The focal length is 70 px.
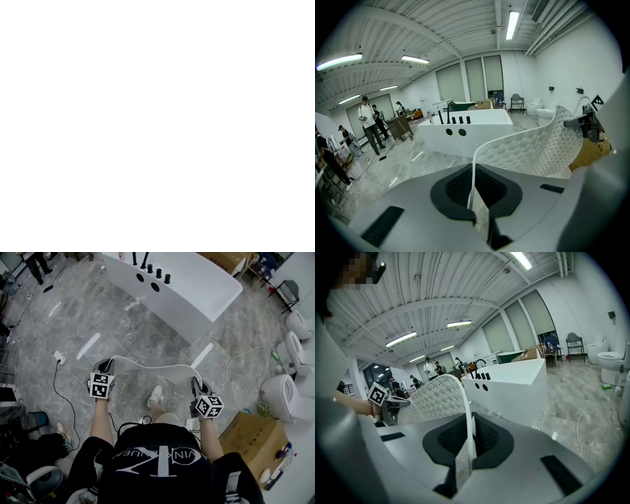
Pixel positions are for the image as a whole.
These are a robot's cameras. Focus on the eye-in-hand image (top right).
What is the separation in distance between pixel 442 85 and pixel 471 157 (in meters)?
4.35

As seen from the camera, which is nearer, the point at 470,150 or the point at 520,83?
the point at 470,150

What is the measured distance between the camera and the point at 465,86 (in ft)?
11.38

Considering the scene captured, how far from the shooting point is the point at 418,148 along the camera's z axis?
4.876ft

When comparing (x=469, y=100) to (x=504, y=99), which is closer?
(x=504, y=99)

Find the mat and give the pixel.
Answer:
(536,147)

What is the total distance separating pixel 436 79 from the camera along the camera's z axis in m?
3.73

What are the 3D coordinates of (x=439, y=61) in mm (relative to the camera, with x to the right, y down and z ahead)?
(-1752, -3499, 2998)

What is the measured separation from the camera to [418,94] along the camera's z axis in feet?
14.48

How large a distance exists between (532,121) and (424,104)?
19.514 feet

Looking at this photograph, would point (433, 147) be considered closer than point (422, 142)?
Yes

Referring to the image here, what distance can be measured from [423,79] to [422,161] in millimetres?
5187

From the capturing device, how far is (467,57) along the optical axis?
284.6 centimetres

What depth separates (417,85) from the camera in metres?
4.16

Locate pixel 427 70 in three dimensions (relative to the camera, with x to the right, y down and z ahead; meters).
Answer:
(-2.723, -3.368, 3.445)

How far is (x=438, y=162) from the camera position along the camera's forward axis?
1100mm

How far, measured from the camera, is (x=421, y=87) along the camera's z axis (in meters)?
4.14

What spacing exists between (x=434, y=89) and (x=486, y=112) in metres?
4.19
